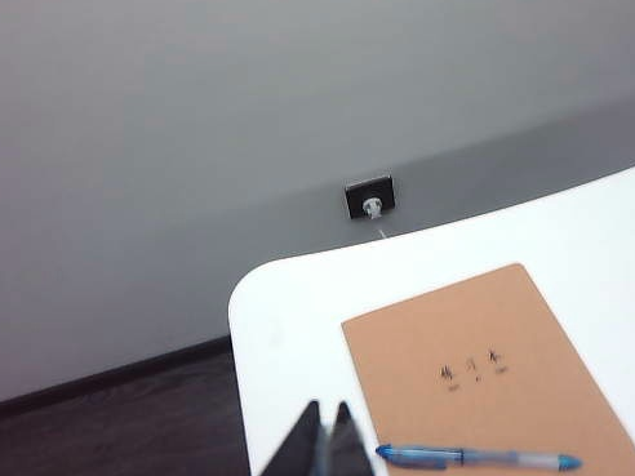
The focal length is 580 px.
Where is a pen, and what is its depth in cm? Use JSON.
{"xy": [433, 458], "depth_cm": 44.5}
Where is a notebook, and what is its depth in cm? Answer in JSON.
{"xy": [470, 363], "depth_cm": 50.0}
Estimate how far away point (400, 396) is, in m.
0.49
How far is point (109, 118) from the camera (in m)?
0.81
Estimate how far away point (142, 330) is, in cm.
117.1
